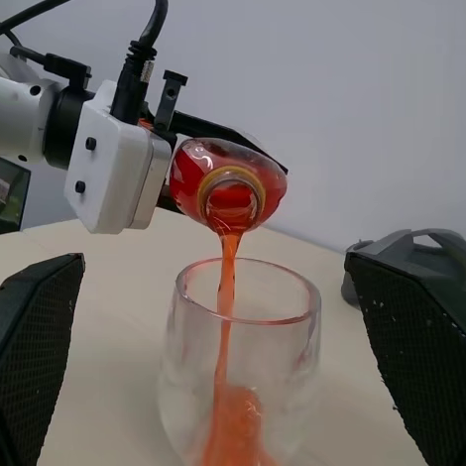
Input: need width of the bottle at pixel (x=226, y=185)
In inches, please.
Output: A grasp on the bottle at pixel (x=226, y=185) requires a jaw opening of about 2.1 inches.
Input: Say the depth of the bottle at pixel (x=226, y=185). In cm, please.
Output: Looking through the camera, the bottle at pixel (x=226, y=185) is about 17.3 centimeters away.
